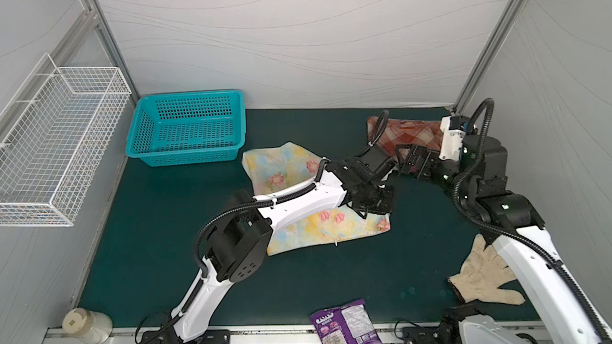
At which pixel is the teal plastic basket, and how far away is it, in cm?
(205, 128), 118.1 cm
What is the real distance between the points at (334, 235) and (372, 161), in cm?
31.9
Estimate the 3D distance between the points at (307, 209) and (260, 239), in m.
0.111
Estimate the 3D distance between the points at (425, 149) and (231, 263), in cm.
42.8
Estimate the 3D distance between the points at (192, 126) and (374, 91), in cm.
66.9
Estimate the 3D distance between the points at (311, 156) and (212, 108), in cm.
39.5
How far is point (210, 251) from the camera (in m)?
0.562
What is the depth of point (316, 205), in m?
0.594
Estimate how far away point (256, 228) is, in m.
0.502
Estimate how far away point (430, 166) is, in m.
0.668
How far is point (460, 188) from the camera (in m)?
0.569
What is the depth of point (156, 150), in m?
1.118
